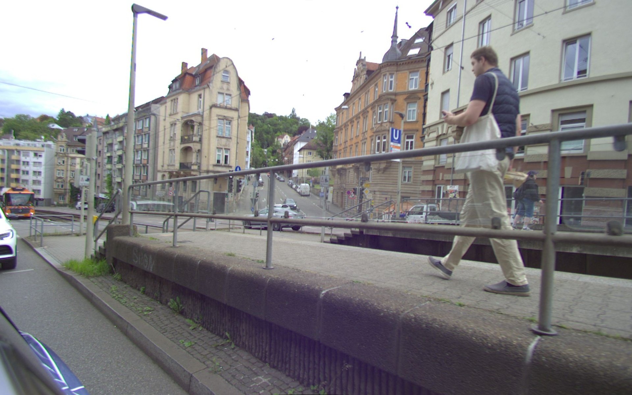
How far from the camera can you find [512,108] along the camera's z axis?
213cm

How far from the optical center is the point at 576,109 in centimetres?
1619

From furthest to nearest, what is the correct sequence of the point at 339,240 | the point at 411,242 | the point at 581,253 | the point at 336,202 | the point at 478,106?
the point at 336,202 → the point at 339,240 → the point at 411,242 → the point at 581,253 → the point at 478,106

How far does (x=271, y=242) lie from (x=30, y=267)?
25.7 feet

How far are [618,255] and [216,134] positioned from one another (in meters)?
40.5

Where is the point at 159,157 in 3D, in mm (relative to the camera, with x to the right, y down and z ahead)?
(-24839, -6123, 53838)

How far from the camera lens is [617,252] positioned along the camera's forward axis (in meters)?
6.94

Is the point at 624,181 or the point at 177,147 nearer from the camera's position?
the point at 624,181

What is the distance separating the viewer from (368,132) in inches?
1676

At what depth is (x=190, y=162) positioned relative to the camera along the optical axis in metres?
45.8

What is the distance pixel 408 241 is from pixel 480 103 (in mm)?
9375

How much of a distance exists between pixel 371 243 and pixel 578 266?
19.3 feet

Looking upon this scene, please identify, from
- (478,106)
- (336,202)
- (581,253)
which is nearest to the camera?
(478,106)

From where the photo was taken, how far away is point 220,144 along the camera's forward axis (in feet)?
139

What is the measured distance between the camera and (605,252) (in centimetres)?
711

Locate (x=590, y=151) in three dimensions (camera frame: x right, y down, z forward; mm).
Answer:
(13199, -2035, 15496)

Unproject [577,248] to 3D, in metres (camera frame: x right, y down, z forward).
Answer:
(6.02, 1.15, 7.43)

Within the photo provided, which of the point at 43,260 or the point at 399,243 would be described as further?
the point at 399,243

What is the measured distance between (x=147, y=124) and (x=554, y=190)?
64825mm

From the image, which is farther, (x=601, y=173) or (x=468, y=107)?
(x=601, y=173)

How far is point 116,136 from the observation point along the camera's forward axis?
71707 millimetres

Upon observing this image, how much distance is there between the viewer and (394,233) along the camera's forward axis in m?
10.7

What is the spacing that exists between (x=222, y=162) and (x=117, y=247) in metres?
32.0
